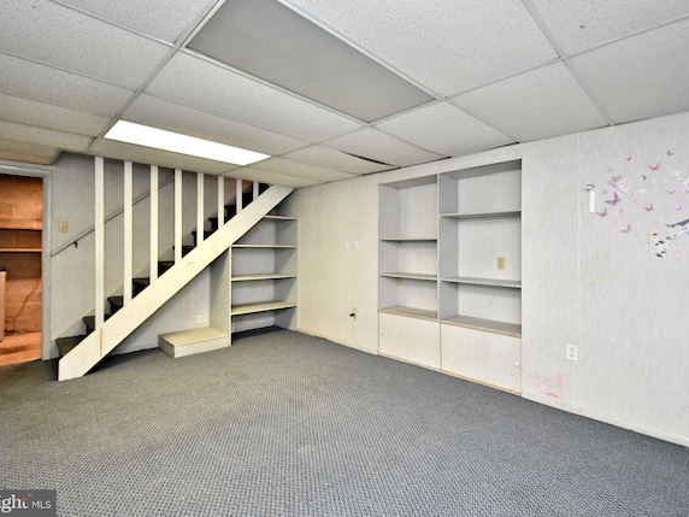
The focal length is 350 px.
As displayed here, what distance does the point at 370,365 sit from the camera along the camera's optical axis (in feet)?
13.0

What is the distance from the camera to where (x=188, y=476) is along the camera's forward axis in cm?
202

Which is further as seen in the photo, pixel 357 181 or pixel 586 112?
pixel 357 181

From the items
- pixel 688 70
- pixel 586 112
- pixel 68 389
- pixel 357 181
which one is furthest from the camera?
pixel 357 181

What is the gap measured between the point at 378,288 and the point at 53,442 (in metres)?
3.21

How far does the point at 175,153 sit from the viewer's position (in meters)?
3.58

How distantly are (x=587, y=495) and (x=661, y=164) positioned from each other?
2227 millimetres

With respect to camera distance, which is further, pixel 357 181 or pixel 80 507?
pixel 357 181

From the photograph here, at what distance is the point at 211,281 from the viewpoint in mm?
5188

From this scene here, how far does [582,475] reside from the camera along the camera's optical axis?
6.47 feet

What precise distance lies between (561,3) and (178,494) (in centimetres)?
288

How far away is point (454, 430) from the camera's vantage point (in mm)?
2489

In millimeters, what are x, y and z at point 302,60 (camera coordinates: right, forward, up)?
(-211, 1803, 1021)

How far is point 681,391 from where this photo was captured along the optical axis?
2294 mm

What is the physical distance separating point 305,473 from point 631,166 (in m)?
3.08

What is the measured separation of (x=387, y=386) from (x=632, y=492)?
75.0 inches

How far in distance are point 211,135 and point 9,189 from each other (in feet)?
15.3

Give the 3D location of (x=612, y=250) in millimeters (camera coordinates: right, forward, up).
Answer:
(2056, 2578, 64)

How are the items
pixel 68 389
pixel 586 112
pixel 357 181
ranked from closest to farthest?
pixel 586 112 < pixel 68 389 < pixel 357 181

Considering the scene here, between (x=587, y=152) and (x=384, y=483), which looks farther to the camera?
(x=587, y=152)

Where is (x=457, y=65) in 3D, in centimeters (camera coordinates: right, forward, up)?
(59, 180, 101)

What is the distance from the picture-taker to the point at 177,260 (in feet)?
14.1

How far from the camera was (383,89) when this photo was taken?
2.09 m
